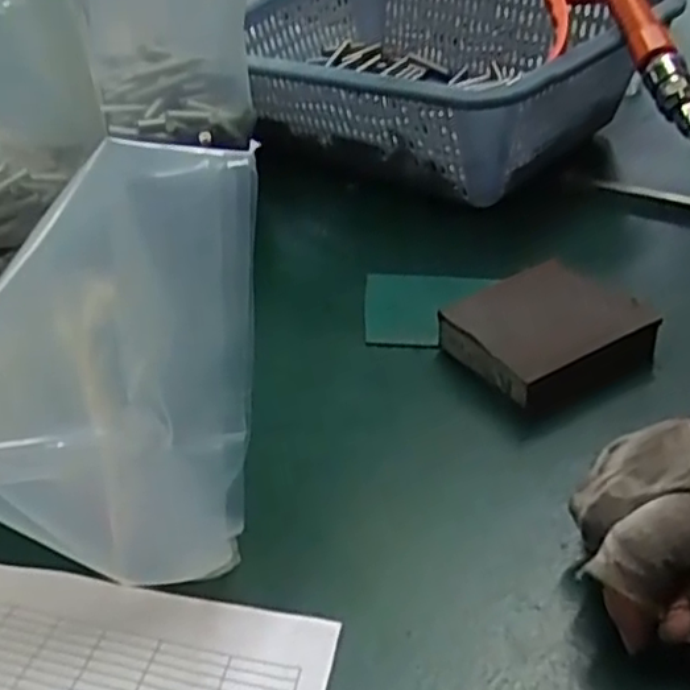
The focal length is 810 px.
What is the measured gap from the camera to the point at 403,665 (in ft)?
0.947

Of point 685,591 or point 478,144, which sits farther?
point 478,144

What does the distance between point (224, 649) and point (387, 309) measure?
0.712 ft

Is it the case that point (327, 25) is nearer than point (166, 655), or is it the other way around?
point (166, 655)

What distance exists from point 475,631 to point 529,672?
0.023 meters

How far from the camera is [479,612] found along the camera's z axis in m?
0.302

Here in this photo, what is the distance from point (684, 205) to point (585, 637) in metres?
0.324

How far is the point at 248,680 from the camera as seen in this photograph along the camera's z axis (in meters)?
0.290

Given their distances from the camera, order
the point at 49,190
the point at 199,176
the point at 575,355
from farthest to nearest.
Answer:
the point at 49,190 > the point at 575,355 > the point at 199,176

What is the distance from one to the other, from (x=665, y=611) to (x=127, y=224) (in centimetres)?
21.4

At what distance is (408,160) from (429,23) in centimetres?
23.3

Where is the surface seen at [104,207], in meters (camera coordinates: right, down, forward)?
(-0.077, -0.044, 0.254)

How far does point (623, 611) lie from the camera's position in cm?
26.7

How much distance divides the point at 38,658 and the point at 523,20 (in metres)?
0.618

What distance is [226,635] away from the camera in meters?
0.305

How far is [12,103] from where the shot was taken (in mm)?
442

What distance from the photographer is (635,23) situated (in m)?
0.507

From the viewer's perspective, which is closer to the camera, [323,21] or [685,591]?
[685,591]

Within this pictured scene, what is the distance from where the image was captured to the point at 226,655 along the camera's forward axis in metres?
0.299

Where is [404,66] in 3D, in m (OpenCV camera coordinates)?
(0.053, -0.249, 0.728)

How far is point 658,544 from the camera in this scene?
0.855 ft

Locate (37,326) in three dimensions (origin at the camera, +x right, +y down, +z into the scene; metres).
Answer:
(-0.103, -0.006, 0.265)

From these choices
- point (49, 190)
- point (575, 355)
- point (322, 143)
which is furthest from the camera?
point (322, 143)
